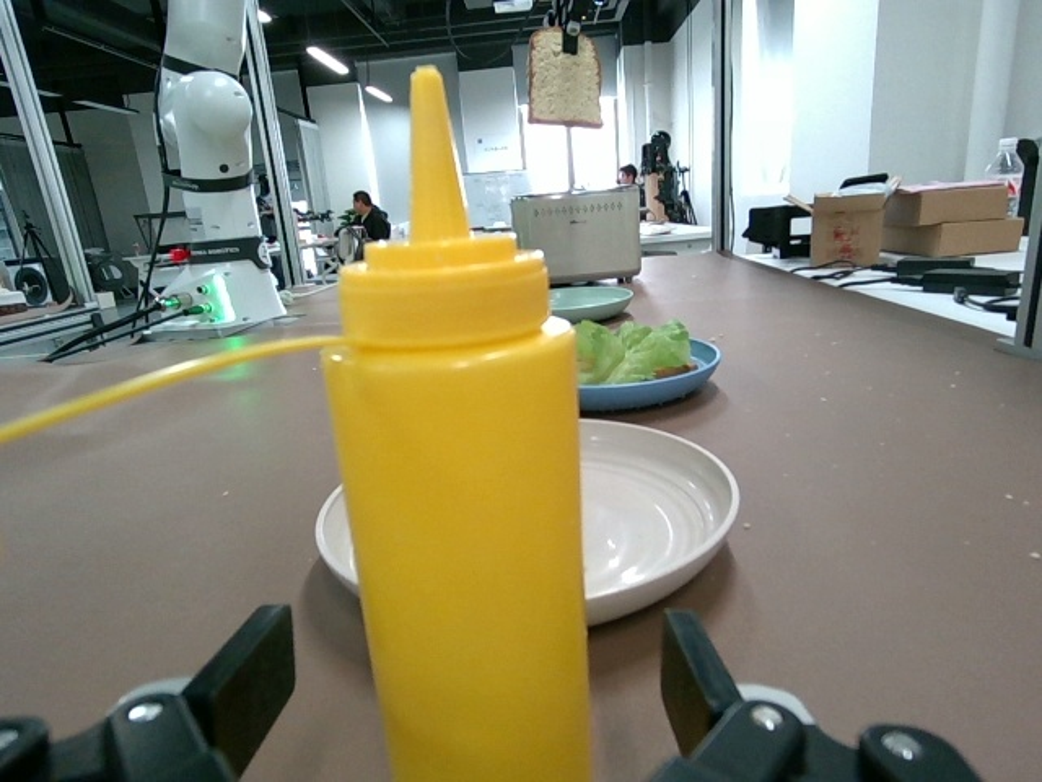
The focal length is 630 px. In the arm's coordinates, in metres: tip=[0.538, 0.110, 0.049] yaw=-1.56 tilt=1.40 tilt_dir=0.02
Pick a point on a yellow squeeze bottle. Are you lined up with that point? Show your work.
Yellow squeeze bottle: at (450, 378)
Spot straight below the gripper: (504, 778)
Gap right in the picture ≈ 0.007 m, ignoring height (the point only appears left of the landing spot because of the viewpoint)
Gap up in the picture ≈ -0.046 m, ignoring height (the point only appears above the landing spot because of the viewpoint)
Picture right, in the arm's axes = (cos(yaw), sin(yaw)) = (cos(-1.56), sin(-1.56)) = (0.011, -1.000)
Picture up, in the arm's axes = (-sin(yaw), cos(yaw)) = (1.000, 0.011)
Move = gap right × picture right + gap up × picture up = 0.007 × (0.011, -1.000) + (-0.046) × (1.000, 0.011) = (-0.046, -0.008) m
Target = tip + move = (0.538, 0.110) + (-0.046, -0.008) = (0.492, 0.102) m
Length of the move = √((-0.046)² + (-0.008)²) = 0.047 m
Lined up (within 0.02 m)? 0.047 ≥ 0.02, so no
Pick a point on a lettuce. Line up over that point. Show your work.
Lettuce: at (627, 354)
Spot straight below the gripper: (504, 778)
Gap right in the picture ≈ 0.100 m
Gap up in the picture ≈ 0.371 m
Picture right, in the arm's axes = (cos(yaw), sin(yaw)) = (cos(-1.56), sin(-1.56)) = (0.011, -1.000)
Picture up, in the arm's axes = (-sin(yaw), cos(yaw)) = (1.000, 0.011)
Move = gap right × picture right + gap up × picture up = 0.100 × (0.011, -1.000) + 0.371 × (1.000, 0.011) = (0.372, -0.096) m
Target = tip + move = (0.538, 0.110) + (0.372, -0.096) = (0.910, 0.014) m
Length of the move = √(0.372² + (-0.096)²) = 0.384 m
Already lined up (within 0.02 m)? 0.384 ≥ 0.02, so no
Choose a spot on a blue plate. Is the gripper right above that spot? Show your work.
Blue plate: at (653, 391)
Spot straight below the gripper: (504, 778)
Gap right in the picture ≈ 0.108 m
Gap up in the picture ≈ 0.307 m
Picture right, in the arm's axes = (cos(yaw), sin(yaw)) = (cos(-1.56), sin(-1.56)) = (0.011, -1.000)
Picture up, in the arm's axes = (-sin(yaw), cos(yaw)) = (1.000, 0.011)
Move = gap right × picture right + gap up × picture up = 0.108 × (0.011, -1.000) + 0.307 × (1.000, 0.011) = (0.308, -0.105) m
Target = tip + move = (0.538, 0.110) + (0.308, -0.105) = (0.846, 0.005) m
Length of the move = √(0.308² + (-0.105)²) = 0.325 m
Lined up (within 0.02 m)? 0.325 ≥ 0.02, so no
